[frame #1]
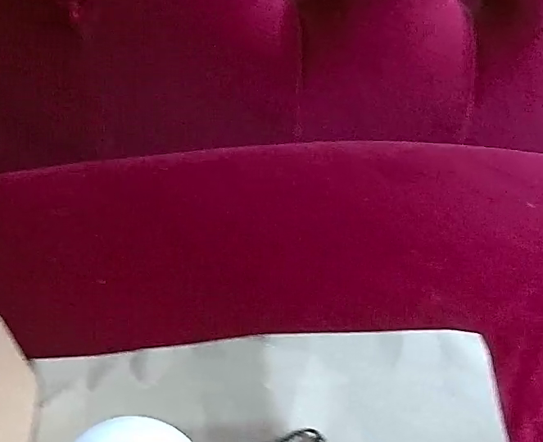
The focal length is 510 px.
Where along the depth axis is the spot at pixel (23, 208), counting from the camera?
About 15.2 inches

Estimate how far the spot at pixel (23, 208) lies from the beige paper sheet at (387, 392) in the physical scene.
About 12.4 inches

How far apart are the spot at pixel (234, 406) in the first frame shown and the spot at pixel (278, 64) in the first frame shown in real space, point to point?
About 12.0 inches

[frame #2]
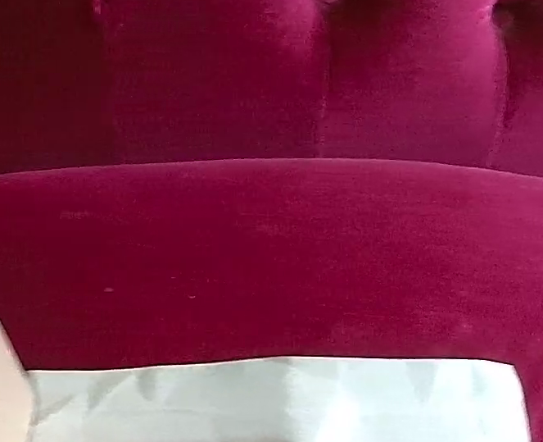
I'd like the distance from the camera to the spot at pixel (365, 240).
About 13.8 inches

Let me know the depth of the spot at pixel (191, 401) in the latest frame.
About 9.2 inches

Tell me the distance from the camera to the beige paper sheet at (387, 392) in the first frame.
About 10.3 inches

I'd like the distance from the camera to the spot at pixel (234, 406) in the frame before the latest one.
About 9.8 inches

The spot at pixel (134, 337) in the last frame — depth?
About 10.6 inches

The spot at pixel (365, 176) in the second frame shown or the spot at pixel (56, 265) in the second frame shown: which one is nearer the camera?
The spot at pixel (56, 265) in the second frame shown

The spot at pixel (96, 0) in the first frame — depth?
About 15.1 inches

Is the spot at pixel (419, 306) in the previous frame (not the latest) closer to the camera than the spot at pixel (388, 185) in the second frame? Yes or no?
Yes

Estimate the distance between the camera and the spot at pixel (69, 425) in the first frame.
About 9.4 inches

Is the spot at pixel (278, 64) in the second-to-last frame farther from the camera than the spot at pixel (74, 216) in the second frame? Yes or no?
Yes

